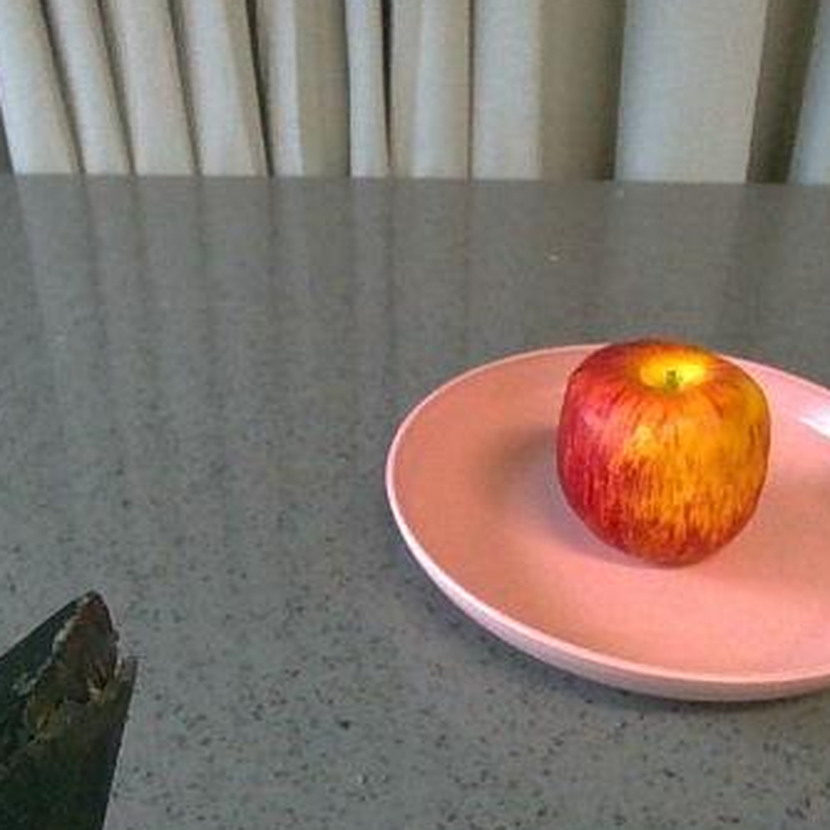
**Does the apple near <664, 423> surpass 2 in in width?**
yes

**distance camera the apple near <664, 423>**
0.305 m

